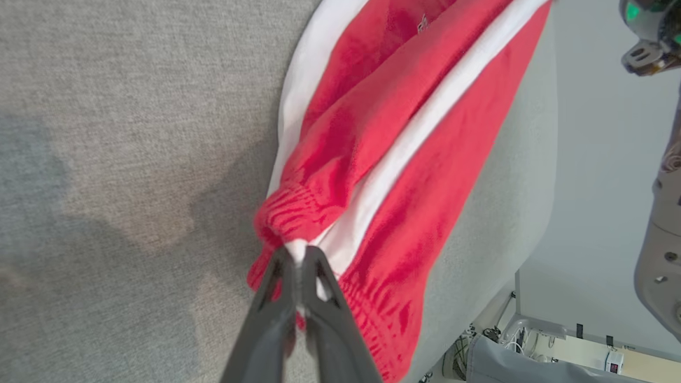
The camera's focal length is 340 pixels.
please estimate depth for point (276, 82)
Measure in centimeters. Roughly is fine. Maybe 20 cm.
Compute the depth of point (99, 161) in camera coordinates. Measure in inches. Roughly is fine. The camera is 5 in from point (99, 161).
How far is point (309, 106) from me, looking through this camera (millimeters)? 178 mm from the camera.
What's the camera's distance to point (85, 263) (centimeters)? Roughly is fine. Around 12 cm.
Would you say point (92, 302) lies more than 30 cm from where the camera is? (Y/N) N
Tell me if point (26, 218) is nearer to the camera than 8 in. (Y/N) Y
